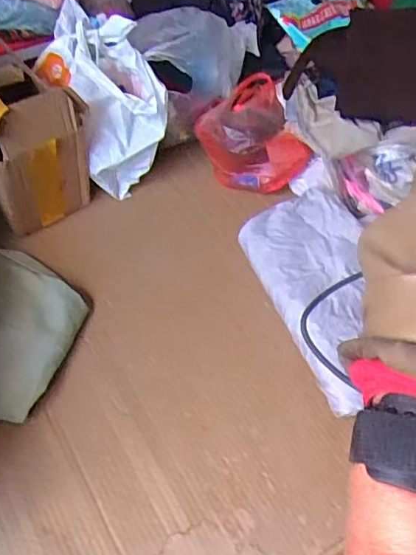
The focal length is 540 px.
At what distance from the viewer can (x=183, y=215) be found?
92.8 centimetres

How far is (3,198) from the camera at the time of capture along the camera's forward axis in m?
0.801

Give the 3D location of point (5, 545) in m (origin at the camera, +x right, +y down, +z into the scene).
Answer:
(-0.226, 0.298, 0.603)

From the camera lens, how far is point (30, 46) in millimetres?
1020

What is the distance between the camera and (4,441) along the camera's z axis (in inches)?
25.94

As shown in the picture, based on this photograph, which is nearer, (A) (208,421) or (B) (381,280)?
(B) (381,280)

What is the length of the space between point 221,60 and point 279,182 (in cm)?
23.5

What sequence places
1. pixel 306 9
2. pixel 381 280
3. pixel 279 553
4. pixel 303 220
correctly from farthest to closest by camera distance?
pixel 306 9 > pixel 303 220 > pixel 279 553 > pixel 381 280

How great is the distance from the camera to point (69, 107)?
0.777m

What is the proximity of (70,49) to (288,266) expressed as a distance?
0.497m

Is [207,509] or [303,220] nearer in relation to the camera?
[207,509]

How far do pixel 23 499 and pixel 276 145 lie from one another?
62.9 cm

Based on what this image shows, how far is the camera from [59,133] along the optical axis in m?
0.791

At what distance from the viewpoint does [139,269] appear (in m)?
0.860

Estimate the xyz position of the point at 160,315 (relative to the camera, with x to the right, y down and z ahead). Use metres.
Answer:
(-0.071, 0.056, 0.805)

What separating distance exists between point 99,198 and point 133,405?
15.03 inches

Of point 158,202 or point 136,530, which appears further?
point 158,202

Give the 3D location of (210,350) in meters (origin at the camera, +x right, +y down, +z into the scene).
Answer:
(0.003, 0.103, 0.773)

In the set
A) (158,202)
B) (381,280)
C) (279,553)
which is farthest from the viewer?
(158,202)

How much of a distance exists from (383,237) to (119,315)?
0.585 m

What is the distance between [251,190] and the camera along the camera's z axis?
935 mm

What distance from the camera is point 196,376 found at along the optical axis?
0.739 m

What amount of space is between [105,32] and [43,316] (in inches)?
17.68
